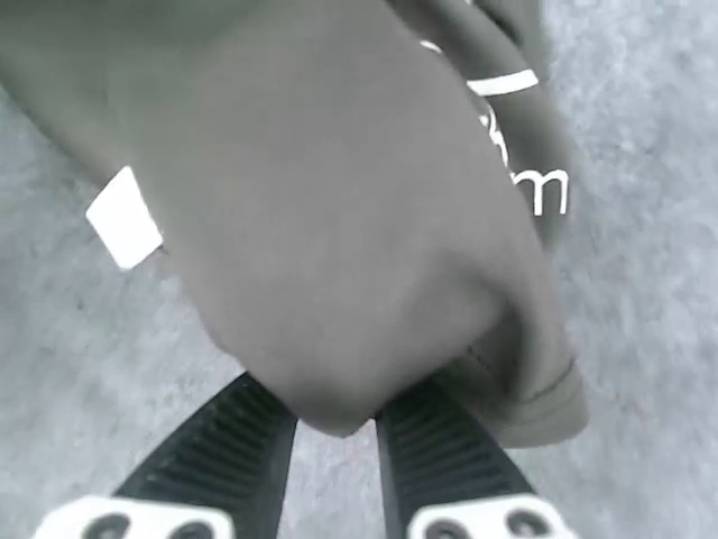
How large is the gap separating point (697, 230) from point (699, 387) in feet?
0.222

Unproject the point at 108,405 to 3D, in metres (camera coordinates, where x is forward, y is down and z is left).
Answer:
(0.193, 0.052, 0.099)

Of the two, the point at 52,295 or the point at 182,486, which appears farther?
the point at 52,295

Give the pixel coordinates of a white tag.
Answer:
(125,219)

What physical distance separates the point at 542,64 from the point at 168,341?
157 millimetres

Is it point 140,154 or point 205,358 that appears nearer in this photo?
point 140,154

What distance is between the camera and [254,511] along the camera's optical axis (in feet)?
0.301

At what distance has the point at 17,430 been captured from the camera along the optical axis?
0.195 meters

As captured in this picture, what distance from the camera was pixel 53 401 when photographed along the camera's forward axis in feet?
0.627

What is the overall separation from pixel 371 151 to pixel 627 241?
0.104 meters

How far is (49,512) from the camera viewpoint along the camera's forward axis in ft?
0.689

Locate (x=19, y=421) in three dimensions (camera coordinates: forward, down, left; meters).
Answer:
(0.194, 0.058, 0.134)

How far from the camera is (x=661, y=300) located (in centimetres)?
18.8

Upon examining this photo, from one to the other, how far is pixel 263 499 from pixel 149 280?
105mm

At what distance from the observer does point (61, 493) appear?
0.207 meters

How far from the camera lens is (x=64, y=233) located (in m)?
0.169

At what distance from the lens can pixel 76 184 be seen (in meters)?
0.163

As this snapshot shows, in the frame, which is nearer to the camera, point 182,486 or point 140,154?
point 182,486
